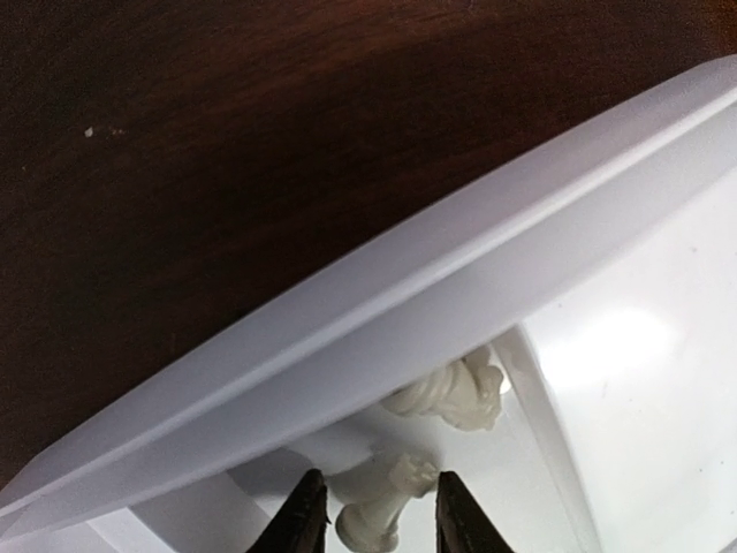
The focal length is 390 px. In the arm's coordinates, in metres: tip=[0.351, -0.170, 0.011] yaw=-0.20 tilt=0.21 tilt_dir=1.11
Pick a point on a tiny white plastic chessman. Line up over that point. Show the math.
Tiny white plastic chessman: pixel (366, 524)
Where the gripper would land: (383, 489)
Offset right in the image ≈ -0.005 m
Offset up in the image ≈ -0.007 m
Image right, in the arm's axes = (cos(yaw), sin(yaw)) = (cos(-0.20), sin(-0.20)) = (0.980, -0.199)
Image up, in the arm's axes = (-sin(yaw), cos(yaw)) = (0.199, 0.980)
Move = offset right × image right + offset up × image up = -0.005 × (0.980, -0.199) + (-0.007) × (0.199, 0.980) = (-0.006, -0.006) m
New position = tip + move = (0.351, -0.170) + (-0.006, -0.006) = (0.345, -0.176) m
Length of the move = √((-0.006)² + (-0.006)²) = 0.008 m
Lined up before moving (within 0.02 m)? 0.008 < 0.02, so yes
